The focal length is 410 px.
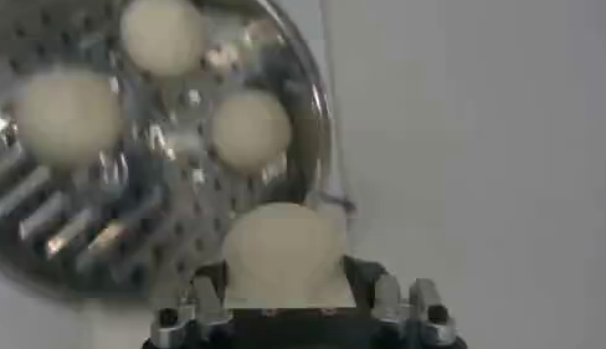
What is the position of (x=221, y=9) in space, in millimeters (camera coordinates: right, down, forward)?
(-76, -153, 369)

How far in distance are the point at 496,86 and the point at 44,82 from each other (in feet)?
1.32

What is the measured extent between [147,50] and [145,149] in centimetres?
8.3

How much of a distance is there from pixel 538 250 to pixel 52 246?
0.39 meters

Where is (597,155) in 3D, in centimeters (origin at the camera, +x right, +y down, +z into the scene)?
(22.7, -1.4, 32.9)

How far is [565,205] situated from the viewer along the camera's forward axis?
34.5 cm

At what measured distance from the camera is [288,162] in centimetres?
37.3

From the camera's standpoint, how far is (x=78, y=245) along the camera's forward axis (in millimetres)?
290

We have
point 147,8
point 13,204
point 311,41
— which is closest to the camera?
point 13,204

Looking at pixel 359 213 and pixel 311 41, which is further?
pixel 311 41

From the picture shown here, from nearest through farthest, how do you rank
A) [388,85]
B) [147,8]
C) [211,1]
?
[147,8], [211,1], [388,85]

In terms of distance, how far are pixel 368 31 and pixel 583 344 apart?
45.6 centimetres

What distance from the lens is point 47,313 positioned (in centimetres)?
38.4

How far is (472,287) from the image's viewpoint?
16.16 inches

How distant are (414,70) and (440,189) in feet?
0.52

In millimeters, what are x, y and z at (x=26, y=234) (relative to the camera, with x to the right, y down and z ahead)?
(-200, 43, 275)

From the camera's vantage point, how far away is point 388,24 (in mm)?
567

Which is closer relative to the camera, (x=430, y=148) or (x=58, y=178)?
(x=58, y=178)

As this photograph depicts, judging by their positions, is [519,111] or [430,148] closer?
[519,111]

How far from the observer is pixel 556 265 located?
0.34 meters

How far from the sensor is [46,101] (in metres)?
0.27

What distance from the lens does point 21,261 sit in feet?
0.87

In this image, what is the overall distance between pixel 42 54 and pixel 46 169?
10.0 cm
